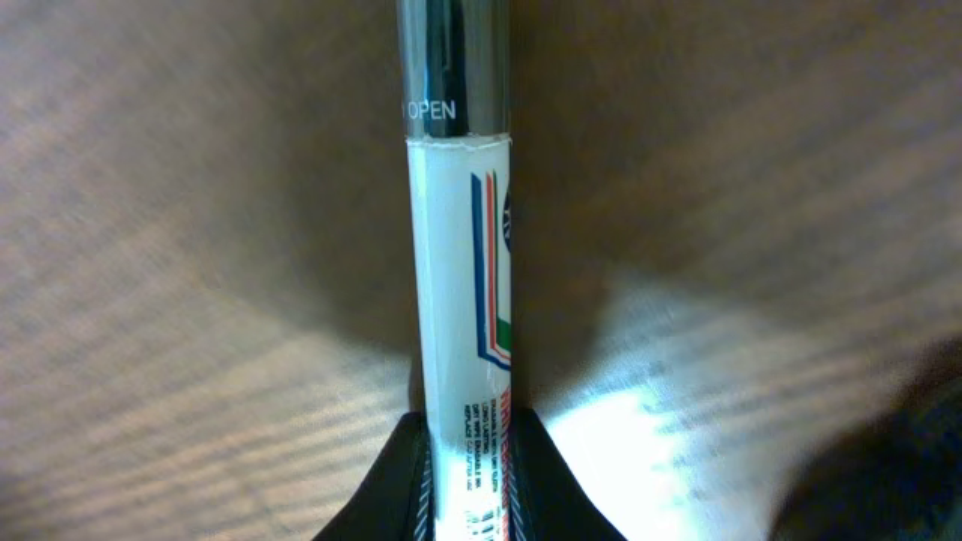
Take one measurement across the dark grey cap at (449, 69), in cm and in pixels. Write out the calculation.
True span: about 1.5 cm
Opposite edges: (403, 69), (507, 69)
Apparent span = 507 - 403 = 104 px
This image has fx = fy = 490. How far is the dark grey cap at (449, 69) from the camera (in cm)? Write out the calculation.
Depth = focal length * true span / apparent span = 490 * 1.5 / 104 = 7.1 cm
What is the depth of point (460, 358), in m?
0.077
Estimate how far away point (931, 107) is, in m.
0.069
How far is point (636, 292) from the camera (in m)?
0.084
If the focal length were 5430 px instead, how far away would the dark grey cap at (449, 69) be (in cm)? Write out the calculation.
Depth = focal length * true span / apparent span = 5430 * 1.5 / 104 = 78.3 cm
